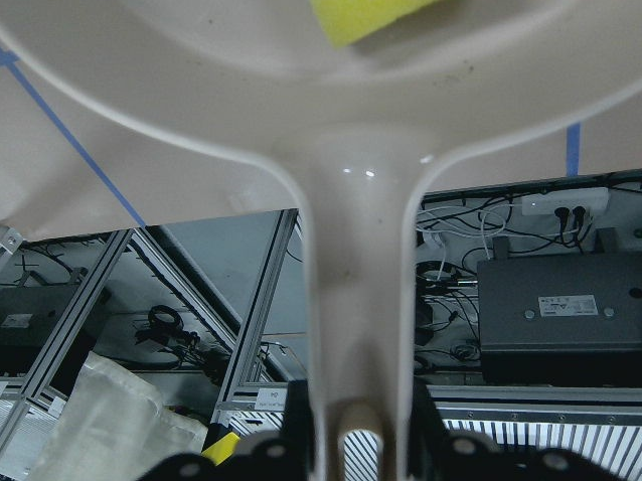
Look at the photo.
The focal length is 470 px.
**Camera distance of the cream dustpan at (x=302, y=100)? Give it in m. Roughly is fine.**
0.17m.

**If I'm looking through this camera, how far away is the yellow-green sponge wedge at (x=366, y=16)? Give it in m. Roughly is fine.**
0.15m.

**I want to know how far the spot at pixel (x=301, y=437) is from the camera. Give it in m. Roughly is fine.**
0.12m.

